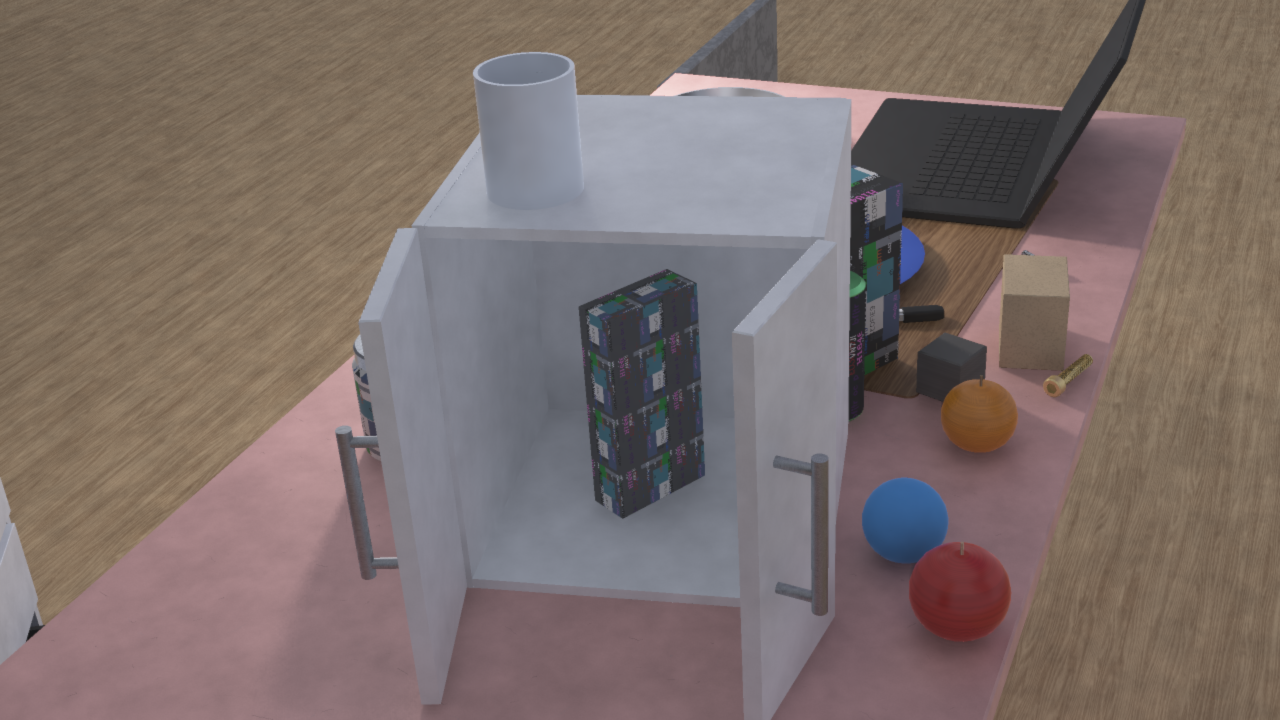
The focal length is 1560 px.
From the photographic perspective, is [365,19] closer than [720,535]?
No

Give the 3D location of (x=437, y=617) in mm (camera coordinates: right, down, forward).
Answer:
(-144, 183, 1109)

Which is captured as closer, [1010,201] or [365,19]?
[1010,201]

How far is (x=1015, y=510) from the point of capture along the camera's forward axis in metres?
1.28

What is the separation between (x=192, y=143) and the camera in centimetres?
440.0

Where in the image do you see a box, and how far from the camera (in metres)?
[1034,312], 1.445 metres

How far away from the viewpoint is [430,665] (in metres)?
1.09

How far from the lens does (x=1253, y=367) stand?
302.2 cm

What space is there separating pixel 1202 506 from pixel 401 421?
197.8 centimetres

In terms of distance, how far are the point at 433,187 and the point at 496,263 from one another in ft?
9.27

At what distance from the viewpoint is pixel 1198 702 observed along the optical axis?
87.84 inches

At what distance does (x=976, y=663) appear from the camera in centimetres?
112.2

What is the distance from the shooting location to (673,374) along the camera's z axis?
1263 mm

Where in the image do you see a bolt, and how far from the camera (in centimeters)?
(1066, 376), 143.3 centimeters

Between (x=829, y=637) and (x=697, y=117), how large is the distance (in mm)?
413

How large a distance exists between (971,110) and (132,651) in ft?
4.22

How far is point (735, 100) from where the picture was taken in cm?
125.7

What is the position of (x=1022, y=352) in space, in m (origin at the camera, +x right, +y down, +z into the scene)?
(0.359, -0.007, 1.467)

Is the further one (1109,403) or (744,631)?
(1109,403)
